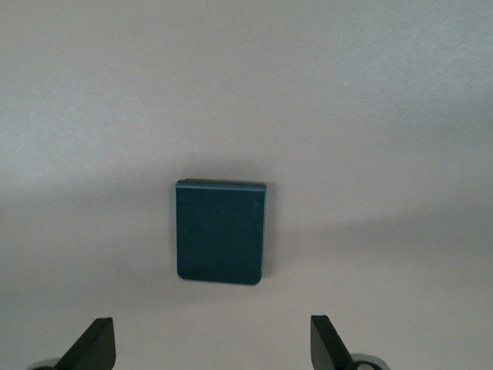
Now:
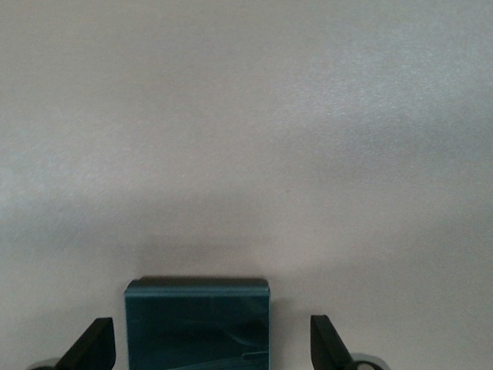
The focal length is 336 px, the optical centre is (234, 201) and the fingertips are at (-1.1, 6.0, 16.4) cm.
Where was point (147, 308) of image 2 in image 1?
[189, 194]
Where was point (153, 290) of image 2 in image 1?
[193, 185]
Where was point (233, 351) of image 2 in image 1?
[241, 232]
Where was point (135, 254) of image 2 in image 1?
[181, 163]
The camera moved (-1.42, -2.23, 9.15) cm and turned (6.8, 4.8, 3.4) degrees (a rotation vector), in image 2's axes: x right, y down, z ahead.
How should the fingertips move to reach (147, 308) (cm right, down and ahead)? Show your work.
In image 1: (189, 194)
Lens distortion: small
Without the rotation = (189, 194) rotated by (-6.8, -4.8, -3.4) degrees = (160, 238)
Shift in y = 238 - 308 = -70 px
Pixels from centre = 238 - 201 = 37 px
Depth = (focal length * move down - pixels from centre * move ahead) / shift = (336 * (-2.23) - 37 * 9.15) / (-70) = (-749.28 - 338.55) / (-70) = -1087.83 / (-70) = 15.5 cm
Right of the camera = (x - centre x) * depth / focal length = (147 - 234) * 15.5 / 336 = -4.0 cm
Down from the camera = (y - centre y) * depth / focal length = (308 - 201) * 15.5 / 336 = 4.9 cm
Offset = (right, down, depth) - fingertips = (-4.0, 4.9, 15.5) - (-1.1, 6.0, 16.4) = (-2.9, -1.1, -0.9) cm
Between the fingers? maybe
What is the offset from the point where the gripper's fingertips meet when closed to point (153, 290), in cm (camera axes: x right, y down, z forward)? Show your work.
In image 1: (193, 185)
Lens distortion: small
Without the rotation = (193, 185) rotated by (-6.8, -4.8, -3.4) degrees = (164, 228)
Shift in y = 228 - 290 = -62 px
Pixels from centre = 228 - 201 = 27 px
Depth = (focal length * move down - pixels from centre * move ahead) / shift = (336 * (-2.23) - 27 * 9.15) / (-62) = (-749.28 - 247.05) / (-62) = -996.33 / (-62) = 16.1 cm
Right of the camera = (x - centre x) * depth / focal length = (153 - 234) * 16.1 / 336 = -3.9 cm
Down from the camera = (y - centre y) * depth / focal length = (290 - 201) * 16.1 / 336 = 4.3 cm
Offset = (right, down, depth) - fingertips = (-3.9, 4.3, 16.1) - (-1.1, 6.0, 16.4) = (-2.8, -1.7, -0.3) cm
Between the fingers? maybe
